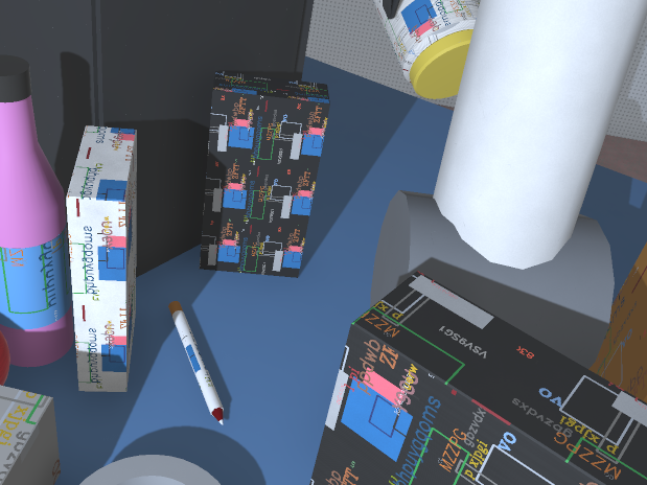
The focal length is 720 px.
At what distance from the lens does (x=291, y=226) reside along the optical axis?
0.64m

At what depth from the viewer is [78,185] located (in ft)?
1.44

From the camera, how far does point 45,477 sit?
1.459 ft

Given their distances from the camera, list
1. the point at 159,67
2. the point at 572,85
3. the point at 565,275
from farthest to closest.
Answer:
the point at 159,67, the point at 565,275, the point at 572,85

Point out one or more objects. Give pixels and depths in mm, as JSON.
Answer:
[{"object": "box", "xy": [104, 255], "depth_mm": 458}, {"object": "pen", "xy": [197, 362], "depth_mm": 561}, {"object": "bottle", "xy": [20, 221], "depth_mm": 463}, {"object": "jar", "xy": [430, 21], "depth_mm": 636}]

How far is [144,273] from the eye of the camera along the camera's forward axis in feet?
2.13

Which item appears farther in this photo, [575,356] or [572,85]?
[575,356]

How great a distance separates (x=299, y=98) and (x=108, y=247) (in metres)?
0.20

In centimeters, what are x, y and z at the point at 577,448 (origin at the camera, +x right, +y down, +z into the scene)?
(10.0, 8.1, 28.6)

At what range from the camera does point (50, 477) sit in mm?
455

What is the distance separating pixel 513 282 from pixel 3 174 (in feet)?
1.04

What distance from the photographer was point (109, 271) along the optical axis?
0.47 m

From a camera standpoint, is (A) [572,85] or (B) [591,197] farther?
(B) [591,197]

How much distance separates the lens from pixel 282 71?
670 mm

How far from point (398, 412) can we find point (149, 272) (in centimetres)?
38.1

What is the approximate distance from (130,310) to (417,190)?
41.9 centimetres

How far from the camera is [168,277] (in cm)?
65.1

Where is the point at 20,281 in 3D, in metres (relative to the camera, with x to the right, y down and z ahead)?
(-0.210, 0.027, 0.491)
